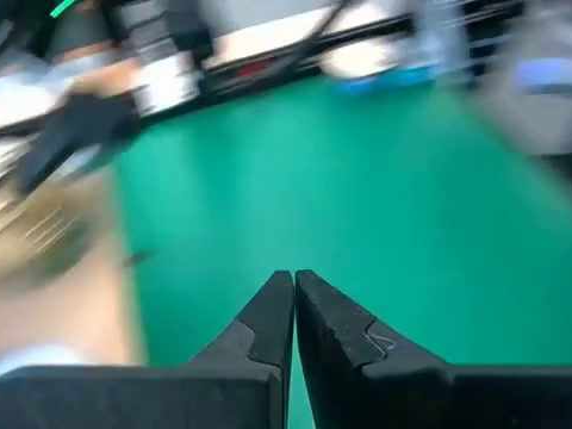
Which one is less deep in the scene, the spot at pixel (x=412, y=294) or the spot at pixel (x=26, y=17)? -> the spot at pixel (x=26, y=17)
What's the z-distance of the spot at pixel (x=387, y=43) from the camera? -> 24.9 inches
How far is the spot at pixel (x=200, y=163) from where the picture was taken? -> 20.6 inches
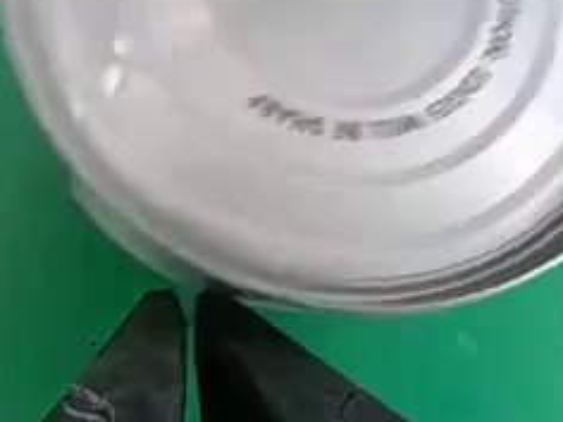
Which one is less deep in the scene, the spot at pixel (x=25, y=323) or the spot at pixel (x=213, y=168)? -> the spot at pixel (x=213, y=168)
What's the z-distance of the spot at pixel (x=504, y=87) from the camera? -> 3.9 inches
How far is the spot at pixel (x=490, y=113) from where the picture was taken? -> 3.9 inches
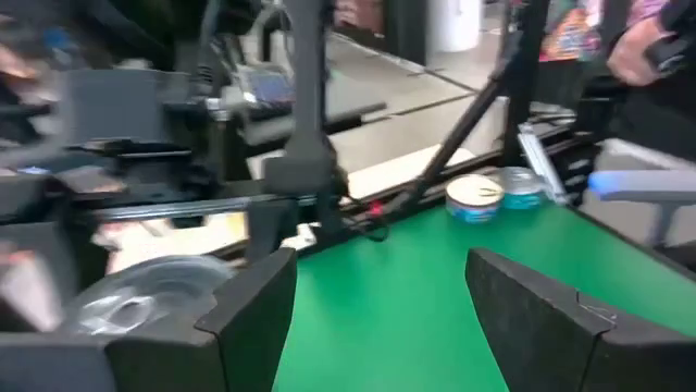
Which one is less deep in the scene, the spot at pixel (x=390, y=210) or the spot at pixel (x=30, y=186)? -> the spot at pixel (x=30, y=186)
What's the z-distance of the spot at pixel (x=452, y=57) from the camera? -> 163.7 inches
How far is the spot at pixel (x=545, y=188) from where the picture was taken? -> 23.3 inches
